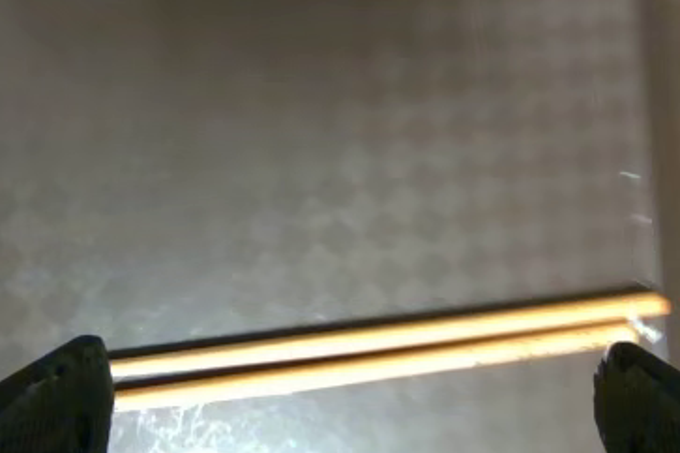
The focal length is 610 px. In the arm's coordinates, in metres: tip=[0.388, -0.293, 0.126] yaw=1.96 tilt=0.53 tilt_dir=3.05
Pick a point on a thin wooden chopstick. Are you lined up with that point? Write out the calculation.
Thin wooden chopstick: pixel (536, 317)
Where the gripper would land: (260, 251)
Offset right in the image ≈ 0.112 m
Offset up in the image ≈ -0.030 m
Image right, in the arm's axes = (cos(yaw), sin(yaw)) = (cos(1.96), sin(1.96)) = (-0.379, 0.925)
Image up, in the arm's axes = (-sin(yaw), cos(yaw)) = (-0.925, -0.379)
Move = offset right · image right + offset up · image up = 0.112 · (-0.379, 0.925) + (-0.030) · (-0.925, -0.379) = (-0.015, 0.115) m
Target = tip + move = (0.388, -0.293) + (-0.015, 0.115) = (0.373, -0.178) m
Distance to move = √((-0.015)² + 0.115²) = 0.116 m
Lined up (within 0.02 m)? 0.116 ≥ 0.02, so no
